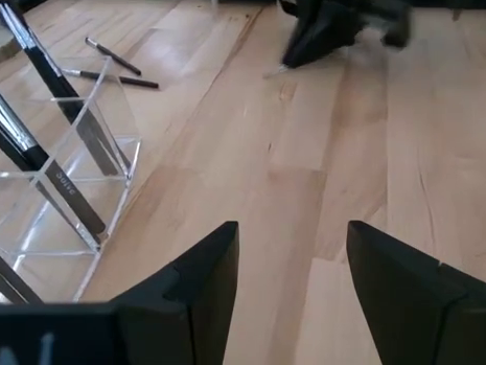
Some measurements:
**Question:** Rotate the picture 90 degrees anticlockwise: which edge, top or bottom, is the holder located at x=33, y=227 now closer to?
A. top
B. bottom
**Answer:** B

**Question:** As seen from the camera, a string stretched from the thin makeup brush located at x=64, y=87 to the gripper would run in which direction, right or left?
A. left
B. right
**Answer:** B

